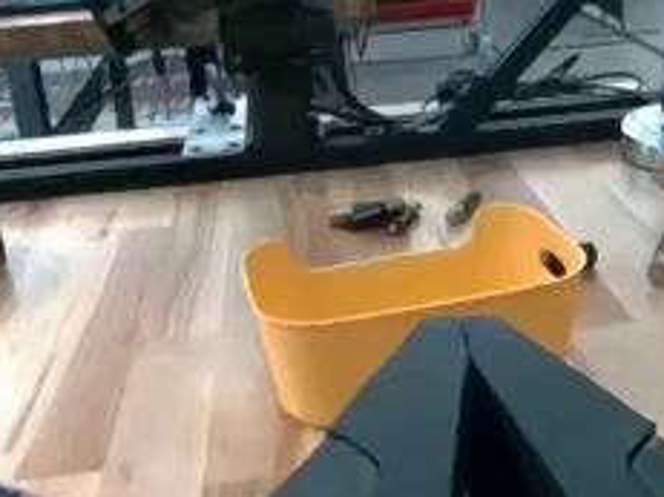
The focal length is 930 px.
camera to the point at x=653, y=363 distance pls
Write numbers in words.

Four hundred forty-five millimetres

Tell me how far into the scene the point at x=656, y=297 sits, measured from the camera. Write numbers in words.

Five hundred four millimetres

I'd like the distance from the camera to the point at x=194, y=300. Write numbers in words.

Five hundred fifty-seven millimetres

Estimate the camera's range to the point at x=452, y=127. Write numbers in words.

Seven hundred forty-eight millimetres

